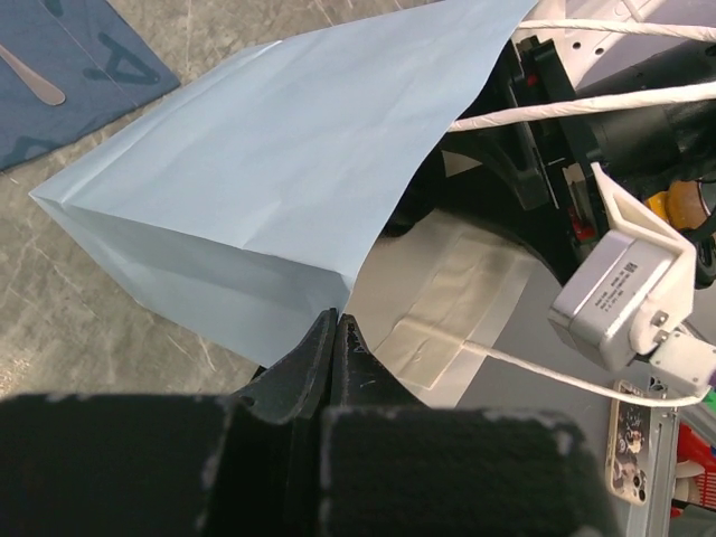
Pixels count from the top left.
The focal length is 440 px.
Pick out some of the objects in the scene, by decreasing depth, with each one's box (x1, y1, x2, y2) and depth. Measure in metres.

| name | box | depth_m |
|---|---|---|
| smartphone | [605, 380, 651, 506] | 0.555 |
| dark blue cloth | [0, 0, 179, 170] | 0.378 |

